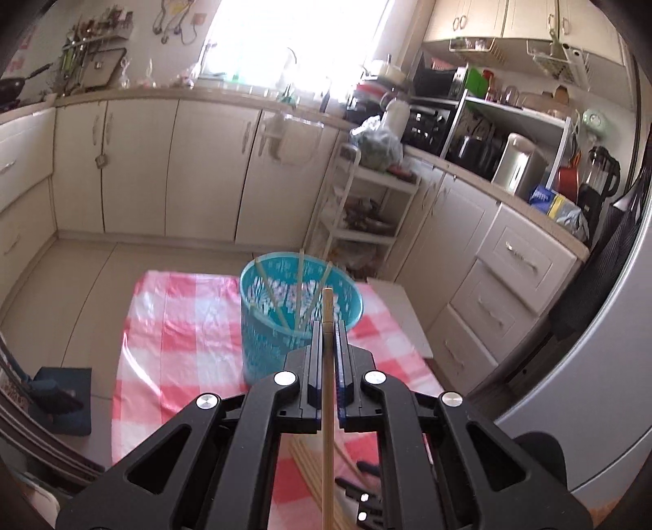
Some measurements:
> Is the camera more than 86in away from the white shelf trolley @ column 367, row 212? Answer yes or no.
no
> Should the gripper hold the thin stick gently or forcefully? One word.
Gently
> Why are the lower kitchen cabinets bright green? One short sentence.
They aren't green; the lower cabinets are off-white.
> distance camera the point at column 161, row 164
34.5in or so.
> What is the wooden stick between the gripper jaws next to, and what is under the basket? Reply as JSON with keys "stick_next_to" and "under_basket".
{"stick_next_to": "gripper jaws", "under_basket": "checked tablecloth"}
